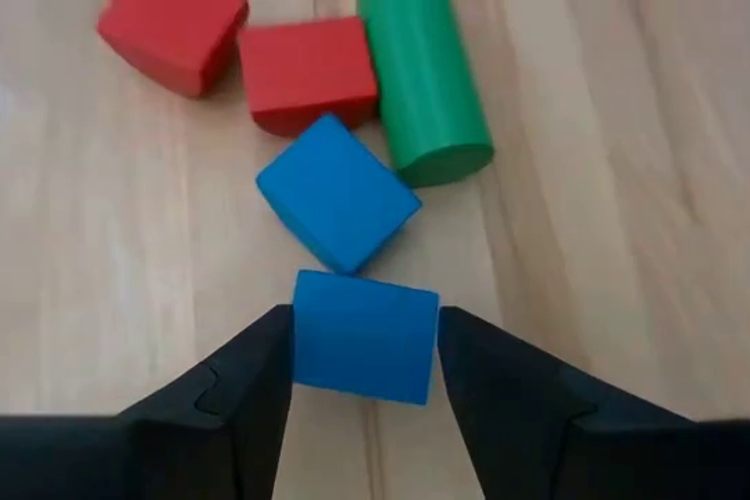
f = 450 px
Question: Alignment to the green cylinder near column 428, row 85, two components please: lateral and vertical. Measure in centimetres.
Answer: right: 1.8 and up: 5.7

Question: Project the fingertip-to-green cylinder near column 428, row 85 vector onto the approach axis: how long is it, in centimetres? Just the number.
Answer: 3.5

